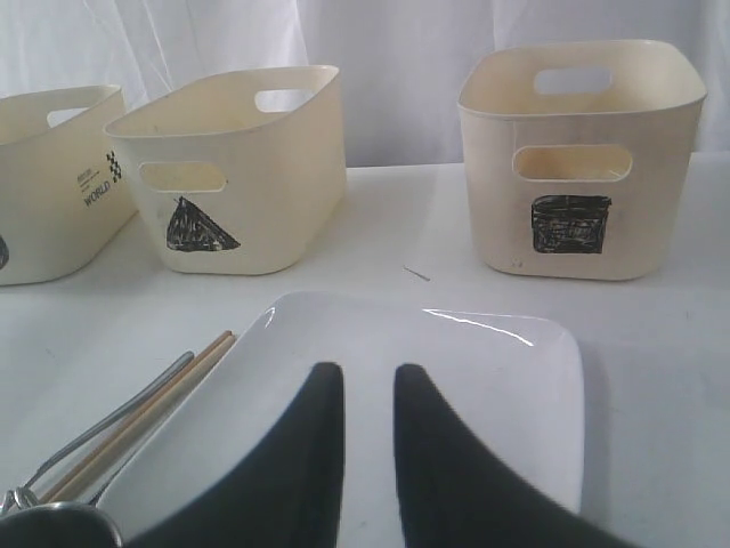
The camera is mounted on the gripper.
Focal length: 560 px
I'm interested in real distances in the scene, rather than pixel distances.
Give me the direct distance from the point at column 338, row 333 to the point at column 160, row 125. The 3D distance between the point at column 338, row 333 and the point at column 160, row 125 comes to 301 millimetres.
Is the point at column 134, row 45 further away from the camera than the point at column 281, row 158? Yes.
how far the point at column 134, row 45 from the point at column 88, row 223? The actual distance between the point at column 134, row 45 and the point at column 88, row 223 is close to 303 millimetres.
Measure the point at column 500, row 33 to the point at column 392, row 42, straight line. Straight-line distance, the point at column 500, row 33 to the point at column 392, row 42: 133 millimetres.
